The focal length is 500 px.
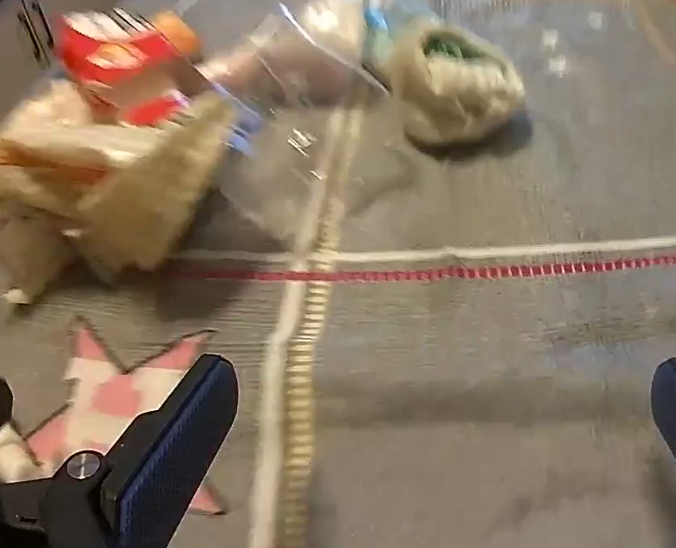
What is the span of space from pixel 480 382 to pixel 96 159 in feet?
0.53

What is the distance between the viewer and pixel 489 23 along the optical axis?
0.30 meters

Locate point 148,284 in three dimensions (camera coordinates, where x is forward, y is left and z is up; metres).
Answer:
(0.215, 0.087, -0.006)

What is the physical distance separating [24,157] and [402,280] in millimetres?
174

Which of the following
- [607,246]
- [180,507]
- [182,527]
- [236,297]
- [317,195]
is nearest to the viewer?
[180,507]

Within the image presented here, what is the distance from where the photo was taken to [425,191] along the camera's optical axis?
0.21 meters

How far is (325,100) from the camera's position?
0.27m

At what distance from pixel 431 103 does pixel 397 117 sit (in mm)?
46

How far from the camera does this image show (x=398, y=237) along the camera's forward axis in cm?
20.0

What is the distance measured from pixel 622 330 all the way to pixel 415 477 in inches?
3.33

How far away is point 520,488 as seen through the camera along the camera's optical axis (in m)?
0.13

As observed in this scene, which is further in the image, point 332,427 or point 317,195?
point 317,195

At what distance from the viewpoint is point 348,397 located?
162 mm

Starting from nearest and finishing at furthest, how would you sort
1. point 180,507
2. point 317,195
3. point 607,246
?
point 180,507 → point 607,246 → point 317,195

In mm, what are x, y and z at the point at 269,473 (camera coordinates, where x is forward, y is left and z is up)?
(151, 24, -64)

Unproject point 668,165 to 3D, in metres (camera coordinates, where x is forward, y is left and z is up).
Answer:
(0.188, -0.150, 0.048)

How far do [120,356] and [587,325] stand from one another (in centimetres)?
18.1

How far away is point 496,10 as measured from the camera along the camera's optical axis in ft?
1.02

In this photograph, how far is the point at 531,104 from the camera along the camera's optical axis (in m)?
0.23

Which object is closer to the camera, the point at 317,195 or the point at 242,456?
the point at 242,456

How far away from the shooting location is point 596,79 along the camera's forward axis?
9.36 inches

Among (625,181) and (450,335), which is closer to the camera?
(450,335)

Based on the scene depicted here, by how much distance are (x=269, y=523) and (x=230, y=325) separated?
0.254 feet
